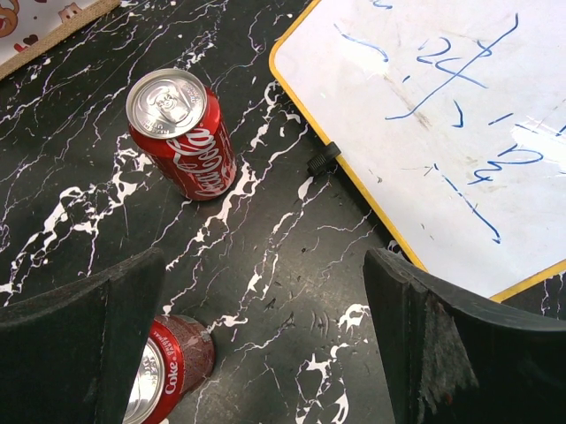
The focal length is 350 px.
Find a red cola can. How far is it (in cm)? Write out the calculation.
Pixel: (173, 114)
Edge pixels: (153, 160), (219, 103)
Span in pixels = sqrt((219 - 153)^2 + (160 - 103)^2) = 87 px
Physical span ≈ 6.0 cm
Distance = focal length * physical span / span in pixels = 350 * 6.0 / 87 = 24.1 cm
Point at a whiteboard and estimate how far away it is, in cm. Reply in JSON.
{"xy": [437, 96], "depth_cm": 27.2}
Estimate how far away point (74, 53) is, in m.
0.379
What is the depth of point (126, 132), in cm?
35.2
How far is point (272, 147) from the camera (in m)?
0.347
